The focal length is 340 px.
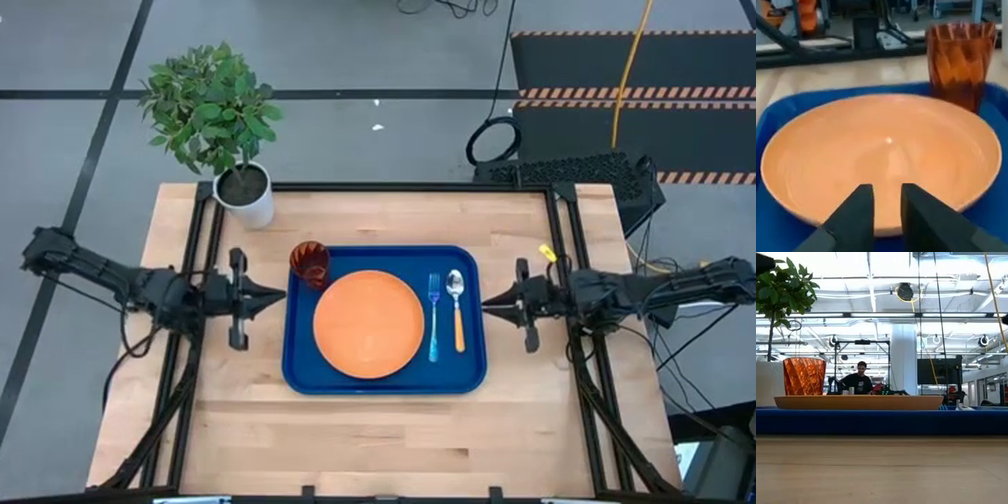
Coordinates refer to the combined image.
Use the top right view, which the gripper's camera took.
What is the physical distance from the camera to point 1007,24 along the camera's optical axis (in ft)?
1.981

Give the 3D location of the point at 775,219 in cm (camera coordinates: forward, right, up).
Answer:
(32.1, -10.3, -9.1)

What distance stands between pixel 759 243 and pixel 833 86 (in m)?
0.350

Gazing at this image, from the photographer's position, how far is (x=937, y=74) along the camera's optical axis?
1.475 ft

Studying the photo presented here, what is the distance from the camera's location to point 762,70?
2.270 ft

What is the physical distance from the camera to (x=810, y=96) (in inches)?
20.52

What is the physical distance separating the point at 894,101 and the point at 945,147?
3.62 inches

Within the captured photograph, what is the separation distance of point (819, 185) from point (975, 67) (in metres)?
0.235

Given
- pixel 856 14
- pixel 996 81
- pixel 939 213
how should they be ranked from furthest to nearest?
pixel 856 14 → pixel 996 81 → pixel 939 213

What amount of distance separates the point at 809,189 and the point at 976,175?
0.164 meters

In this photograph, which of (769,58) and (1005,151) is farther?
(769,58)

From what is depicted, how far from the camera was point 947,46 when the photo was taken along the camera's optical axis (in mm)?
422

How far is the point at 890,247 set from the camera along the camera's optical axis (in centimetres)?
28.9

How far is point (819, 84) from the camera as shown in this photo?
2.004ft

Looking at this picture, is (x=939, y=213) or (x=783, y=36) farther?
(x=783, y=36)

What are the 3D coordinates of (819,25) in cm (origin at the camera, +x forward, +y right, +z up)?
(368.6, -67.5, 107.7)

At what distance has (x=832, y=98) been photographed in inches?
20.58
